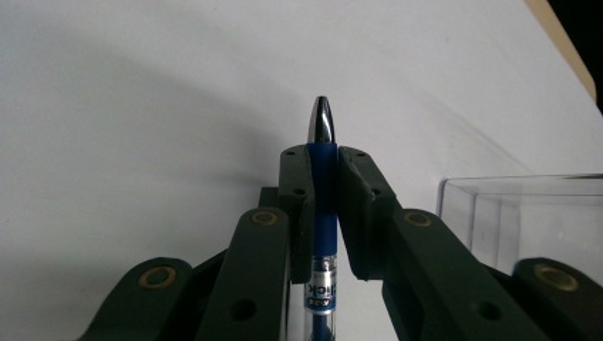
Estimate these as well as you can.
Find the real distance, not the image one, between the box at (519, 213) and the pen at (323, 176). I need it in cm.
24.4

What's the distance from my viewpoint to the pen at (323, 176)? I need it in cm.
10.1

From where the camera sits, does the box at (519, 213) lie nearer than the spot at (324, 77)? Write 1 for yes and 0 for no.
0

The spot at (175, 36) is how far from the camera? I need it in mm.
108

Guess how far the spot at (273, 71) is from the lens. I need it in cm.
13.1

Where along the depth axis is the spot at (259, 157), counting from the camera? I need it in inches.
5.0

